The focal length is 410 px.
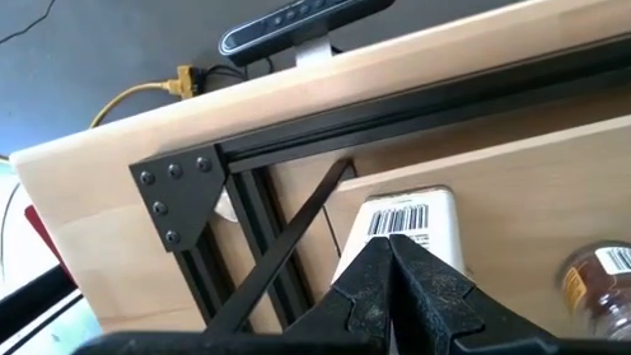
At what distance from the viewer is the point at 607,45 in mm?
165

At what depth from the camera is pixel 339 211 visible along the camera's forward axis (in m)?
0.20

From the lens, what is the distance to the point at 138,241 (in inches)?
11.76

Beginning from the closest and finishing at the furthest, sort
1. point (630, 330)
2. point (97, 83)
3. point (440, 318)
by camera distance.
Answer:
point (440, 318) → point (630, 330) → point (97, 83)

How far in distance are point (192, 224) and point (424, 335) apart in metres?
0.20

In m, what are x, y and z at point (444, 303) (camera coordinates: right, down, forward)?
(0.021, 0.021, 0.066)

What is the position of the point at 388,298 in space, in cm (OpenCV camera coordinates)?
(1.3, 2.1, 7.1)

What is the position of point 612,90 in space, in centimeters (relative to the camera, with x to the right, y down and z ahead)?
(13.4, -3.9, 17.5)

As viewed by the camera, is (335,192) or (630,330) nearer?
(630,330)

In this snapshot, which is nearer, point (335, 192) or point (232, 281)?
point (335, 192)

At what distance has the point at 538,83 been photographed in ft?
0.58

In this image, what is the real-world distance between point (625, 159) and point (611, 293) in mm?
53

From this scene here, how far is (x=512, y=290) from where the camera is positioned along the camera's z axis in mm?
189

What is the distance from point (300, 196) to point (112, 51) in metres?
1.09

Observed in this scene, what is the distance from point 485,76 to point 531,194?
56 millimetres

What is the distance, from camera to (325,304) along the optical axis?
0.07 m

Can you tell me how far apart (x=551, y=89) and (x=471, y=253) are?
0.08m

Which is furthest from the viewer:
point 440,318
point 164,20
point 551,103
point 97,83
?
point 97,83

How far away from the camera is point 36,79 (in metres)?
1.23

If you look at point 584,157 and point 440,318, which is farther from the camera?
point 584,157

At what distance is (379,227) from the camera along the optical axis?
0.500ft

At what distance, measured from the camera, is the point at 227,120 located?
242 mm

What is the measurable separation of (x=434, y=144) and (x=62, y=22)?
125.1 cm
